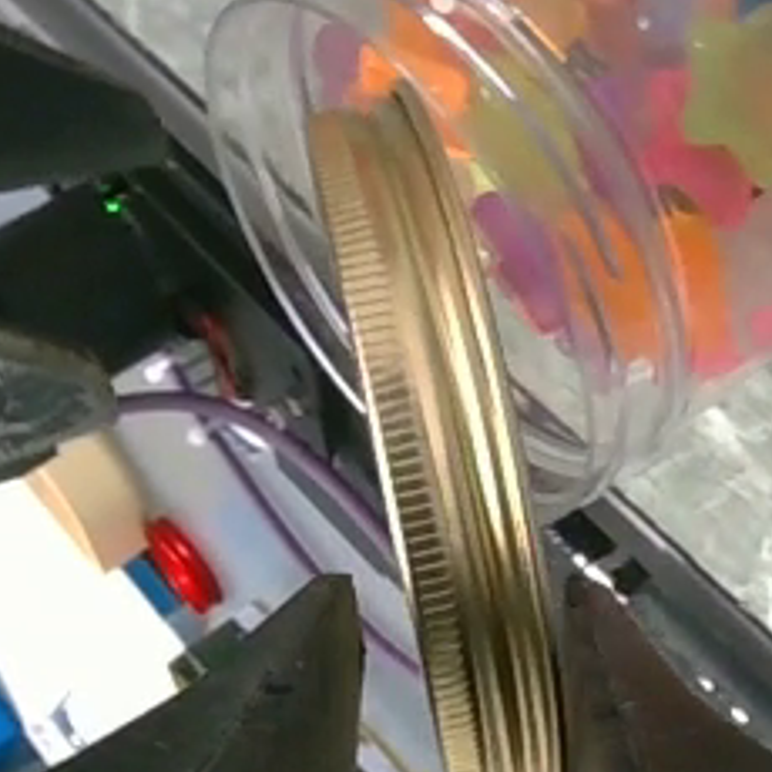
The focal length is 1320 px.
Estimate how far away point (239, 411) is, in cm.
44.0
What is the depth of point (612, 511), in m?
0.323
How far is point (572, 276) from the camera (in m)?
0.153
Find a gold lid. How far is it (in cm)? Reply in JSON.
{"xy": [391, 203], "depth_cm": 12.1}
